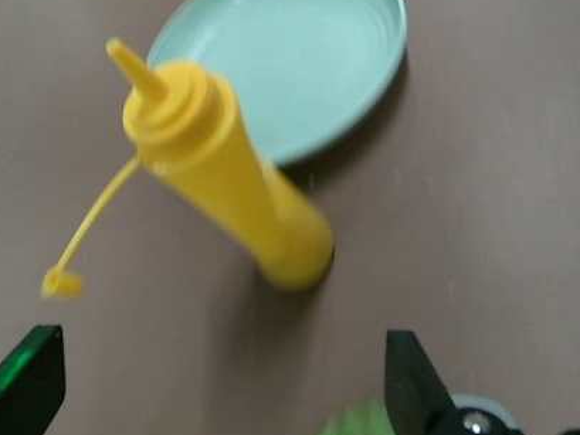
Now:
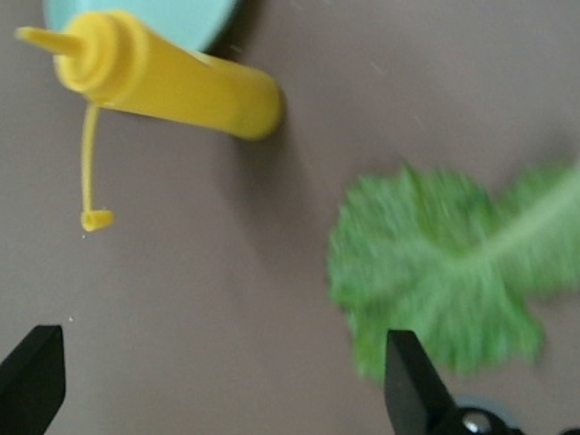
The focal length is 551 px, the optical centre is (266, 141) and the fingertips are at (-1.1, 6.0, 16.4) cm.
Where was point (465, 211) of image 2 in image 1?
out of view
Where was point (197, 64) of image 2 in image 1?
[266, 176]
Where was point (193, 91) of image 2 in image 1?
[246, 201]
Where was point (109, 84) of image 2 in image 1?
[167, 148]
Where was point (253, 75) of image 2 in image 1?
[314, 220]
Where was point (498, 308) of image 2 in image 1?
out of view
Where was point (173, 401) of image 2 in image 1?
out of view
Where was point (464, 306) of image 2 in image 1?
out of view
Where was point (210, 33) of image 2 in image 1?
[296, 152]
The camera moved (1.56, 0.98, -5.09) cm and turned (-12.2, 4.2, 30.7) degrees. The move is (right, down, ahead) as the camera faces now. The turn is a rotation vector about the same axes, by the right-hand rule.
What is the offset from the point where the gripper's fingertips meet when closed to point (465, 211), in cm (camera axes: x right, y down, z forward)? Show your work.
In image 1: out of view, so can't triangulate
Estimated depth ≈ 29.2 cm
Right of the camera = (x − centre x) × depth / focal length = (465 − 266) × 29.2 / 551 = 10.5 cm
Down from the camera = (y − centre y) × depth / focal length = (211 − 141) × 29.2 / 551 = 3.7 cm
From the fingertips = (right, down, depth) − fingertips = (10.5, 3.7, 29.2) − (-1.1, 6.0, 16.4) = (11.6, -2.3, 12.8) cm
Would closing now pinch that exact spot? no
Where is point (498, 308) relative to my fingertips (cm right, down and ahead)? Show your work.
In image 1: out of view, so can't triangulate
Estimated depth ≈ 27.4 cm
Right of the camera ≈ 11.7 cm
Down from the camera ≈ 8.4 cm
From the fingertips = (right, down, depth) − fingertips = (11.7, 8.4, 27.4) − (-1.1, 6.0, 16.4) = (12.8, 2.4, 11.0) cm
Would closing now pinch that exact spot? no
